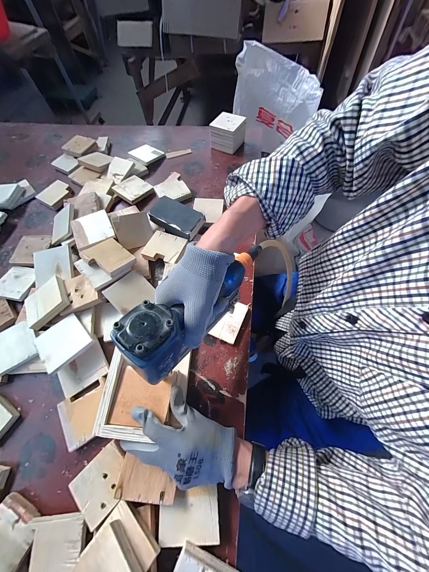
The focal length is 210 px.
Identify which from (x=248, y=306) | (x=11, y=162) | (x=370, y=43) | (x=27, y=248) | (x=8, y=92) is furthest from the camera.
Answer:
(x=8, y=92)

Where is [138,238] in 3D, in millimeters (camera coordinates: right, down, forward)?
(-194, -121, 543)

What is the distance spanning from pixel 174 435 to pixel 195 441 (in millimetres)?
31

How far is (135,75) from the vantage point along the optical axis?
1241mm

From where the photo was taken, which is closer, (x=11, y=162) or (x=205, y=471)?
(x=205, y=471)

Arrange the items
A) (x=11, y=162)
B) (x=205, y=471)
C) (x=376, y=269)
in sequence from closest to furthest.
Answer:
(x=376, y=269) → (x=205, y=471) → (x=11, y=162)

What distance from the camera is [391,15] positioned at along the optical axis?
90.6 cm

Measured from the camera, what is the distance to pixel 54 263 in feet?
1.63

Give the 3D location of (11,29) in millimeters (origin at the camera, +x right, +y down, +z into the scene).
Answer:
(-964, -1218, 1011)

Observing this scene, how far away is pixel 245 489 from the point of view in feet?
0.93

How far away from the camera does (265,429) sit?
480 mm

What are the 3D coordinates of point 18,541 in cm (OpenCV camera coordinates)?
(-29.5, 38.4, 32.0)

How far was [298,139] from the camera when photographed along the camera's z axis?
0.26 metres

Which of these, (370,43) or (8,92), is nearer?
(370,43)

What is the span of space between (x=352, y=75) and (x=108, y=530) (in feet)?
5.82

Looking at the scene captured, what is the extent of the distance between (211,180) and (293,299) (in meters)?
0.45

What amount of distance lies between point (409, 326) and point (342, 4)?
178.6cm

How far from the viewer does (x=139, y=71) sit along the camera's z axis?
1228 mm

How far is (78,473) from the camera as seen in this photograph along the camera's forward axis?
364mm

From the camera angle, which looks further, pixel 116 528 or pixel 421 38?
pixel 421 38

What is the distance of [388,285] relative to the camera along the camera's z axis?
220 millimetres

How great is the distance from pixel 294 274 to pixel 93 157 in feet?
2.38

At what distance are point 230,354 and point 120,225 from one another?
0.39 meters
